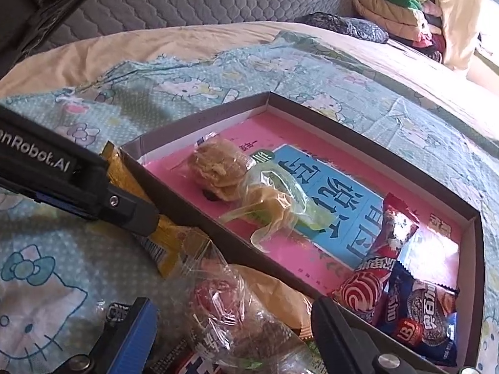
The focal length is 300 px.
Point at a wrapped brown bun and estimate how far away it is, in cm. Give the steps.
Pixel: (215, 169)
Opposite edges: (205, 192), (234, 144)
Apparent size = √((234 - 205)² + (192 - 144)²) = 56 px
Real size ≈ 4.7 cm
Distance from the camera = focal length × real size / apparent size = 300 × 4.7 / 56 = 25.2 cm
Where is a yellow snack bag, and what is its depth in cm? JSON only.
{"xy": [166, 242], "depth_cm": 18.7}
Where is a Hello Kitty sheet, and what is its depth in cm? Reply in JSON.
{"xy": [34, 322], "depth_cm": 14.1}
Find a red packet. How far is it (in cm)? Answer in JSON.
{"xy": [367, 281], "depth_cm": 17.7}
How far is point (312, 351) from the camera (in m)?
0.147
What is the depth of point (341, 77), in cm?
53.8
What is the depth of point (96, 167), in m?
0.098
